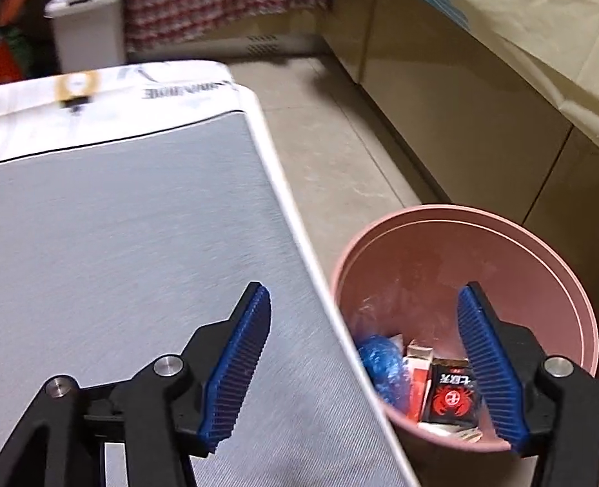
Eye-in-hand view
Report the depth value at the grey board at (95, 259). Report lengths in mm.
Approx. 281 millimetres
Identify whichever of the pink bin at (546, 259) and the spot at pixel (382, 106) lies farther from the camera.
The spot at pixel (382, 106)
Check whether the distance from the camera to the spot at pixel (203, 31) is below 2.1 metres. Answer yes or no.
Yes
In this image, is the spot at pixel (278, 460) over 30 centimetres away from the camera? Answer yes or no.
No
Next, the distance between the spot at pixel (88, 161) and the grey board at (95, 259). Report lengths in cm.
Approx. 12.9 centimetres
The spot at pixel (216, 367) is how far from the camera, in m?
Approx. 0.081 metres
